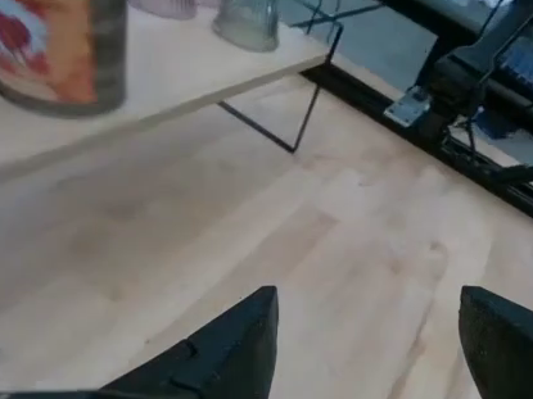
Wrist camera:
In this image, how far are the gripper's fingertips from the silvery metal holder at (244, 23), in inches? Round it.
15in
